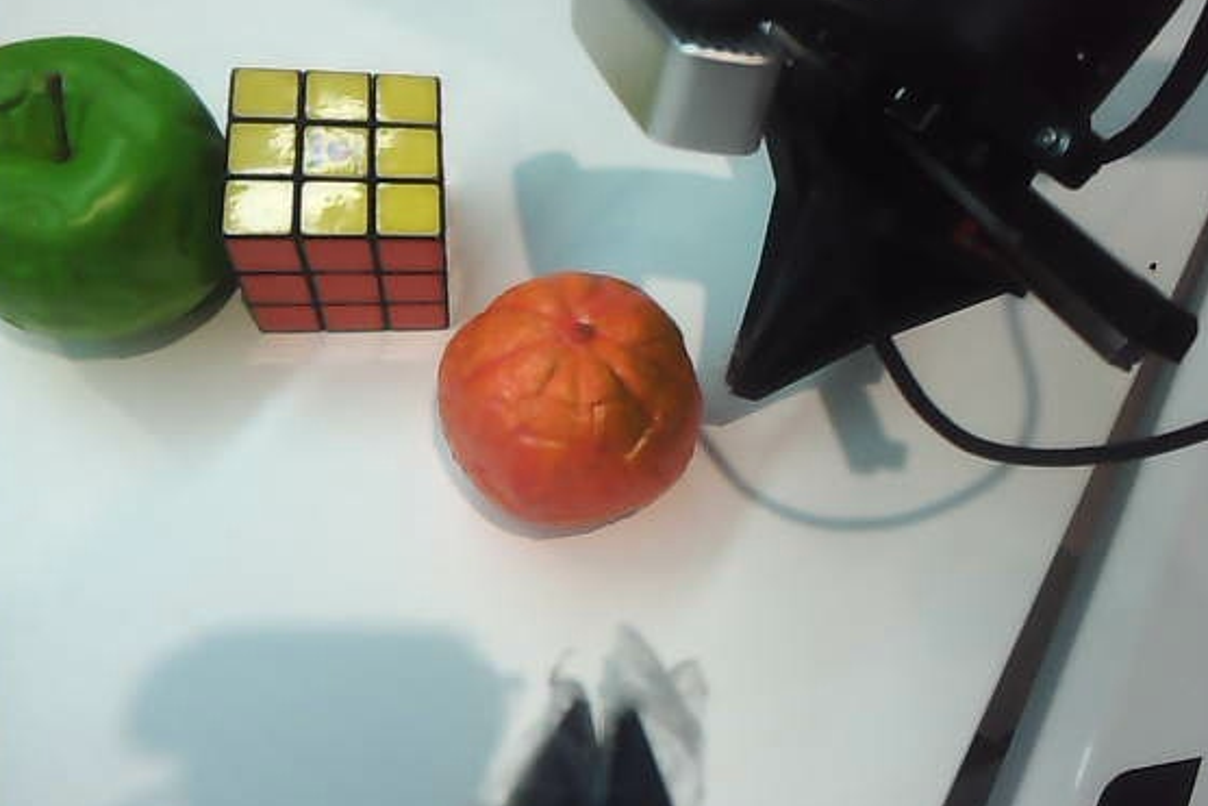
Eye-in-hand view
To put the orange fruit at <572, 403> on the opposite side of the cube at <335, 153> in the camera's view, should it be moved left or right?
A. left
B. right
A
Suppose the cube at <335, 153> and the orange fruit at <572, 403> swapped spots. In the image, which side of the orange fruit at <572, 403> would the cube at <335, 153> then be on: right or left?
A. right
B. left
A
